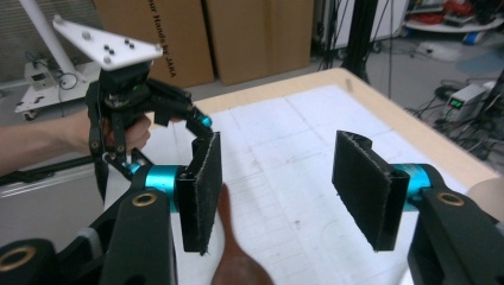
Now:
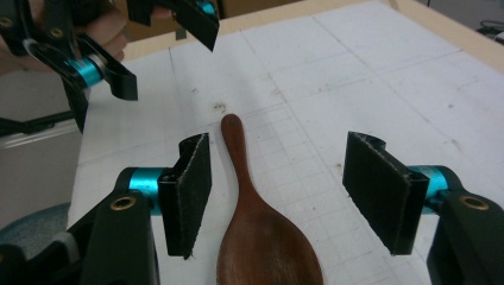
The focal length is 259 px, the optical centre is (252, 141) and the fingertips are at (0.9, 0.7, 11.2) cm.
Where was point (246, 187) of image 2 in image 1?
[230, 238]
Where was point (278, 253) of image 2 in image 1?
out of view
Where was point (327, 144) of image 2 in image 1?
[290, 205]
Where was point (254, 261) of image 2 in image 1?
out of view
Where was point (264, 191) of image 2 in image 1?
[243, 242]
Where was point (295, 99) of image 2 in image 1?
[268, 168]
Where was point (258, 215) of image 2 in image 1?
[239, 259]
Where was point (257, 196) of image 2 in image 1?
[238, 245]
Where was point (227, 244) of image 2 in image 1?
[215, 281]
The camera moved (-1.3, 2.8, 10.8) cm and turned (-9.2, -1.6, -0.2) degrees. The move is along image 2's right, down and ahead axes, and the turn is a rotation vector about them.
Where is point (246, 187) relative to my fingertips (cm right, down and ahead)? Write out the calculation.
Same point in image 1: (230, 238)
Lens distortion: small
Without the rotation = (230, 238) rotated by (9.2, 1.6, 0.2) degrees = (238, 193)
Parallax in x = 238 - 246 = -8 px, too small to triangulate
Depth by eye ≈ 22.8 cm
Right of the camera = (x - centre x) * depth / focal length = (246 - 252) * 22.8 / 259 = -0.5 cm
Down from the camera = (y - centre y) * depth / focal length = (187 - 141) * 22.8 / 259 = 4.0 cm
Offset = (right, down, depth) - fingertips = (-0.5, 4.0, 22.8) - (0.9, 0.7, 11.2) = (-1.4, 3.3, 11.6) cm
Between the fingers? no
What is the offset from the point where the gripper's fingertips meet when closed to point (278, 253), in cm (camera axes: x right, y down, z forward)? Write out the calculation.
Same point in image 1: out of view, so can't triangulate
Depth by eye ≈ 19.2 cm
Right of the camera = (x - centre x) * depth / focal length = (278 - 252) * 19.2 / 259 = 1.9 cm
Down from the camera = (y - centre y) * depth / focal length = (253 - 141) * 19.2 / 259 = 8.3 cm
Offset = (right, down, depth) - fingertips = (1.9, 8.3, 19.2) - (0.9, 0.7, 11.2) = (1.0, 7.6, 8.0) cm
Between the fingers? no
